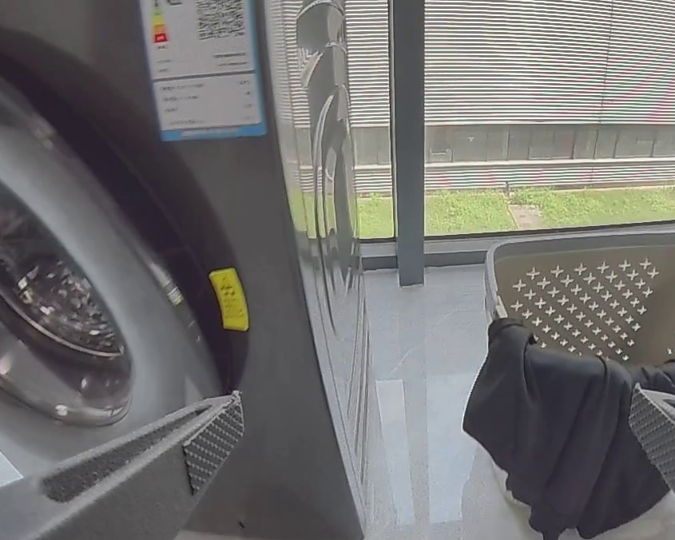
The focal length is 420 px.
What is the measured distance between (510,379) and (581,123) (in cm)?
89.7

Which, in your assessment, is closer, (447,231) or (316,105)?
(316,105)

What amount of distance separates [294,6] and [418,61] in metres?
0.612

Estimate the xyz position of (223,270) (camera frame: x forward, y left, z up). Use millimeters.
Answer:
(297, 80, -2)

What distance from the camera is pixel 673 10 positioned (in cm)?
72.7

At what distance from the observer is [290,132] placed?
0.830 feet

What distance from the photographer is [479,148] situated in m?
1.026

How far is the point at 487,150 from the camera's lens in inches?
40.45

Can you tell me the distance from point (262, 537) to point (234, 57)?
637mm

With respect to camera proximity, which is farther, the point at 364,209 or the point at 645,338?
the point at 364,209

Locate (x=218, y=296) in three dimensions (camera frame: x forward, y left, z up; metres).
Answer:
(0.310, 0.087, -0.021)

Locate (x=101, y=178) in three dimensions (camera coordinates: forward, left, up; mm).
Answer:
(225, 137, 47)

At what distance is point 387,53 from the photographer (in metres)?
0.852

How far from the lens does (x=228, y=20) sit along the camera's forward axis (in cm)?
19.9

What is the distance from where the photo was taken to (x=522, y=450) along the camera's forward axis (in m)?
0.397

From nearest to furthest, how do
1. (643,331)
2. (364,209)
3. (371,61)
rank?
1. (643,331)
2. (371,61)
3. (364,209)

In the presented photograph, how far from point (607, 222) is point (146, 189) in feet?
4.231

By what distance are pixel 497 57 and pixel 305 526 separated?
1.031 metres

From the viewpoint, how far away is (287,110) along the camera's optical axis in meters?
0.241

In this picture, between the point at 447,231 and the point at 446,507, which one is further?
the point at 447,231

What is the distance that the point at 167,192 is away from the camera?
0.871 feet

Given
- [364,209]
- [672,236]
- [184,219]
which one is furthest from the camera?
[364,209]

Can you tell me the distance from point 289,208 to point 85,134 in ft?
0.444
